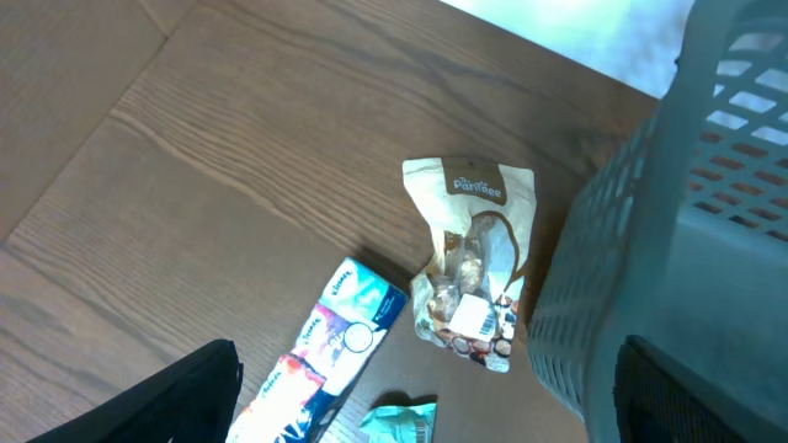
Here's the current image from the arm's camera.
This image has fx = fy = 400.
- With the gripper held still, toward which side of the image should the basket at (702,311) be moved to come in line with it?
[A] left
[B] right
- A
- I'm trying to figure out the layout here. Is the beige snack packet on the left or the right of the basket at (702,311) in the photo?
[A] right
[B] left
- B
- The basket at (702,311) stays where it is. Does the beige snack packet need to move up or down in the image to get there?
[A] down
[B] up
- A
